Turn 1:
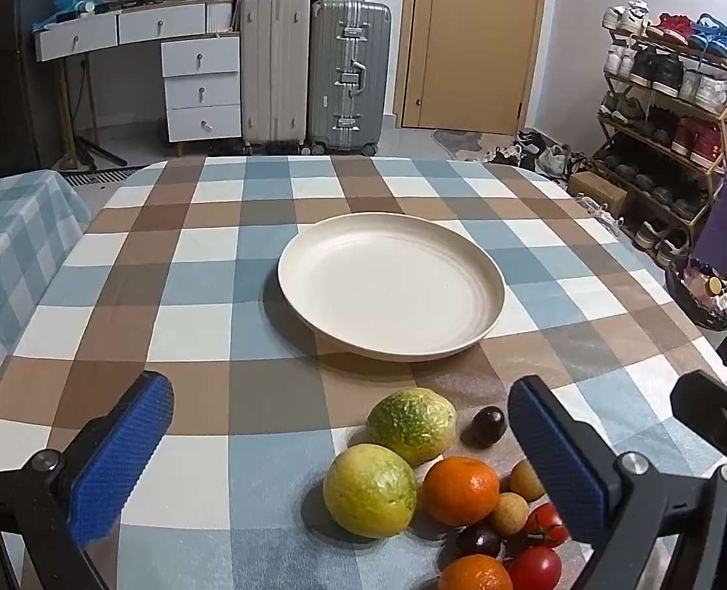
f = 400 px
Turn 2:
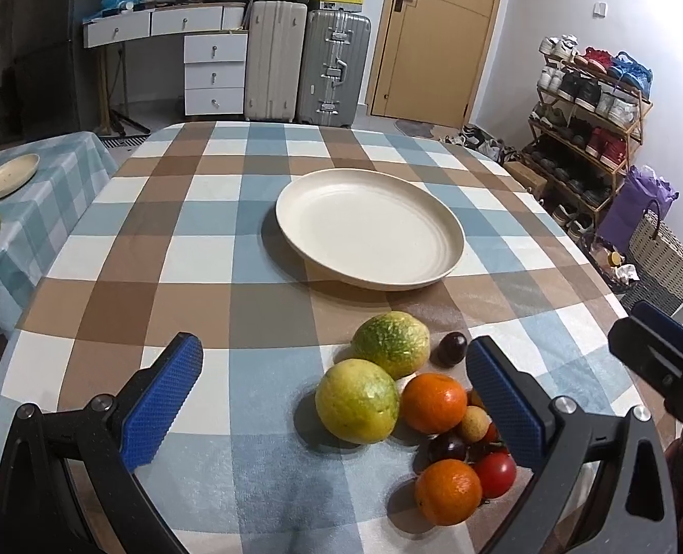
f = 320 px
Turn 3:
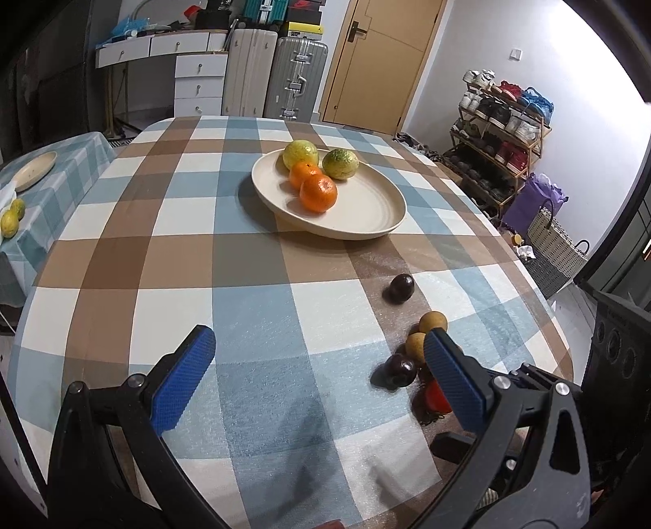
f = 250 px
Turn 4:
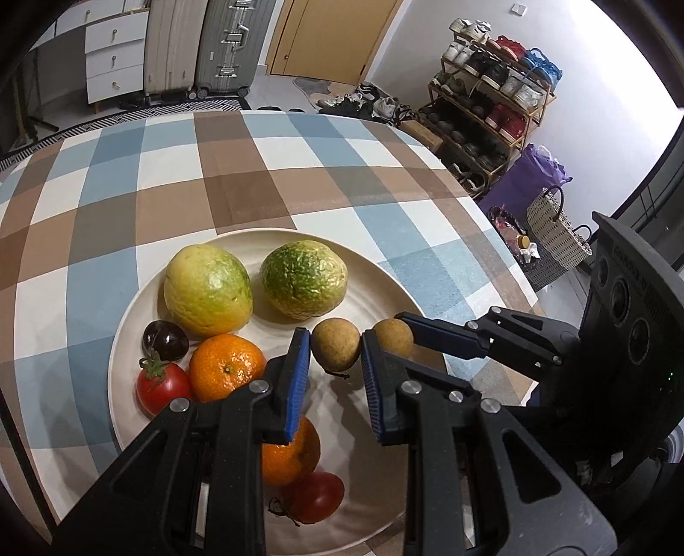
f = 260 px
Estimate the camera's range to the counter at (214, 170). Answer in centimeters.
22.1

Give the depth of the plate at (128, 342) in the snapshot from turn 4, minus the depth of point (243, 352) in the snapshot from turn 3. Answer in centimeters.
-5.7

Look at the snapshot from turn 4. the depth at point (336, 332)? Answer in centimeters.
11.7

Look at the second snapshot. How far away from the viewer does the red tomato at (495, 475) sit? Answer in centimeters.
14.9

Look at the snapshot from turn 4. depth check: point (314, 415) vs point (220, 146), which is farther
point (220, 146)

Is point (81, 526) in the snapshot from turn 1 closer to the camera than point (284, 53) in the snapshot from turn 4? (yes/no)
Yes.

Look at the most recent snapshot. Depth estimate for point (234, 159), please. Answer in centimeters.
24.0

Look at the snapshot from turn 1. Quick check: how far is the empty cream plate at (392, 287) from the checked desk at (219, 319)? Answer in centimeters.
15.5

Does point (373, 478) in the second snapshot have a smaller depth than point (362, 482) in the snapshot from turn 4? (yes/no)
No.

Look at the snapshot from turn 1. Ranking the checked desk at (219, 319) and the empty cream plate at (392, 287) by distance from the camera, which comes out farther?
empty cream plate

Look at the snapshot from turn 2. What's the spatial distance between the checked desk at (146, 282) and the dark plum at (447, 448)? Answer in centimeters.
26.4

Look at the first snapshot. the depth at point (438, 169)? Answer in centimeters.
62.3

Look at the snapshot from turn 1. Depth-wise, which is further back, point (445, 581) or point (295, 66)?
point (295, 66)

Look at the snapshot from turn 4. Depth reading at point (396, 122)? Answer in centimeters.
159.9

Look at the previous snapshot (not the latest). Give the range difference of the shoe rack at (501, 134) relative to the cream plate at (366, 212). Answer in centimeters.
93.4

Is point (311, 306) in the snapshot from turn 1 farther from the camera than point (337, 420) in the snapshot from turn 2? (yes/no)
Yes.

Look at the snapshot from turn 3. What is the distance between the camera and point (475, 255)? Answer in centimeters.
32.4

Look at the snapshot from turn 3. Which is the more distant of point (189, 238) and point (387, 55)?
point (387, 55)

